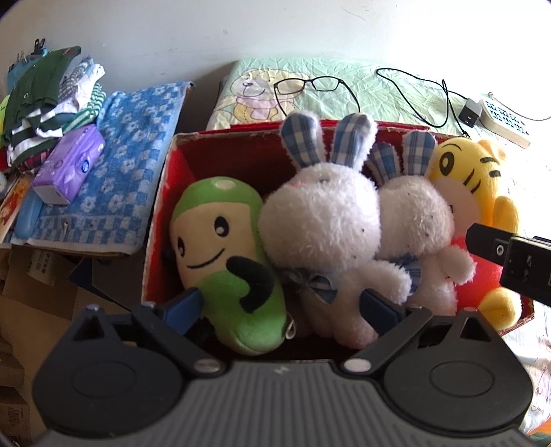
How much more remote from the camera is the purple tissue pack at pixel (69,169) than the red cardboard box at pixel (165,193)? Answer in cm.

14.0

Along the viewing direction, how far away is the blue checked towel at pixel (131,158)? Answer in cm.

38.3

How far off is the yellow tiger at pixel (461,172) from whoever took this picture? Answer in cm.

15.9

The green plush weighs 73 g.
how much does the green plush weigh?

73 g

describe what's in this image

A red box packed with green, white and yellow plush toys sits below the black gripper, with glasses and a cable on a table behind it and a purple pack, a blue patterned cloth and a pile of clothes to the left.

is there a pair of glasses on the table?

Yes, there's a pair of dark-framed glasses on the table.

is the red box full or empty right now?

full of plush toys

